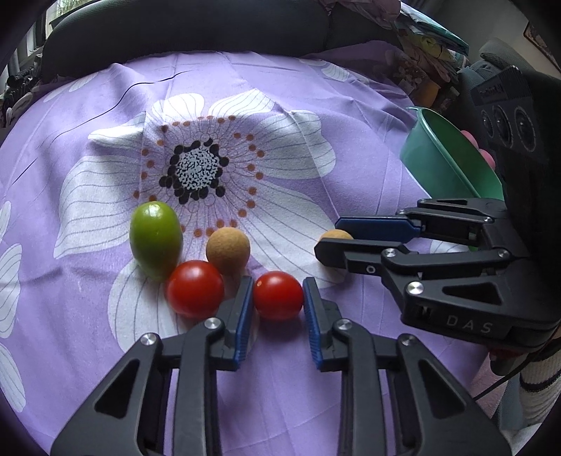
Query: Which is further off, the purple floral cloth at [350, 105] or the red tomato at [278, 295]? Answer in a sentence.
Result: Between the purple floral cloth at [350, 105] and the red tomato at [278, 295], the one lying at greater depth is the purple floral cloth.
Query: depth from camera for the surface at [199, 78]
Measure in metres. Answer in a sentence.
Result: The z-distance from the camera to the surface at [199, 78] is 0.224 m.
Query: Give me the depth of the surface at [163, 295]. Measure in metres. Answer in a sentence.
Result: The surface at [163, 295] has a depth from the camera of 0.105 m.
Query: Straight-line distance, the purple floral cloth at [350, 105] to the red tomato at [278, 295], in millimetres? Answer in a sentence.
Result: The distance of the purple floral cloth at [350, 105] from the red tomato at [278, 295] is about 290 mm.
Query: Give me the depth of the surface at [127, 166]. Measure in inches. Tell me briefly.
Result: The surface at [127, 166] is at a depth of 4.8 in.
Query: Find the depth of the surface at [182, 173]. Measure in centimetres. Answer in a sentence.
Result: Relative to the camera, the surface at [182, 173] sits at a depth of 13.6 cm.
